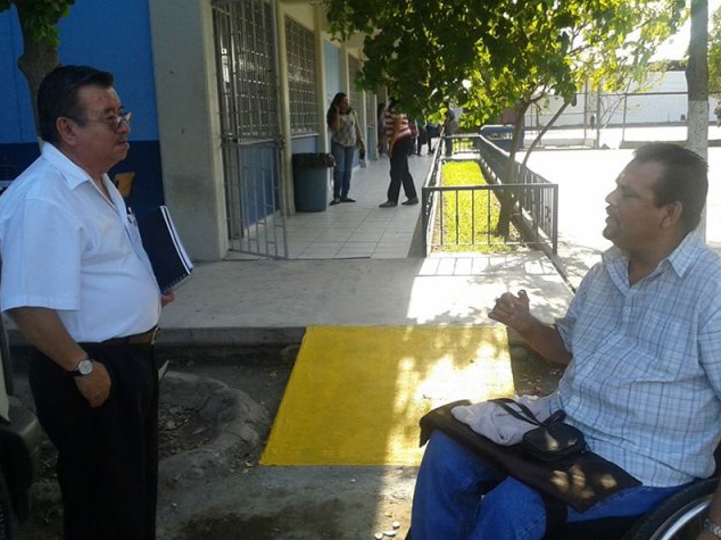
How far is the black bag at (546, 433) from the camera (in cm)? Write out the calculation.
Opposite edges: (494, 401), (585, 452)
Actual size ~ 30.7 cm
Size in the image = sqrt((585 - 494)**2 + (452 - 401)**2) = 104 px
Focal length ~ 800 px
Depth = focal length * actual size / size in the image = 800 * 30.7 / 104 = 236.2 cm
